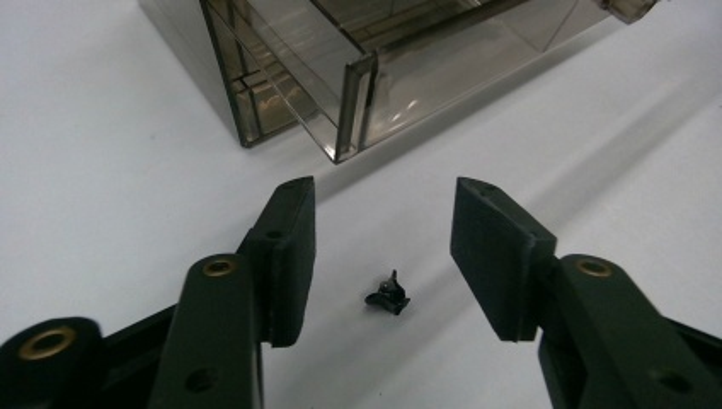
**Question:** depth from camera for the spot at pixel 586,137
(Unit: centimetres) Just the number.
**Answer:** 19.5

**Question:** quick q: the spot at pixel 123,121 under 30 cm from the cam? Return a boolean.
**Answer:** True

**Question:** Is it the spot at pixel 297,41 or the spot at pixel 230,290 that's farther from the camera?
**Answer:** spot at pixel 297,41

**Question:** Now determine: the spot at pixel 712,171 or the spot at pixel 397,118, which is farther from the camera?
**Answer:** spot at pixel 712,171

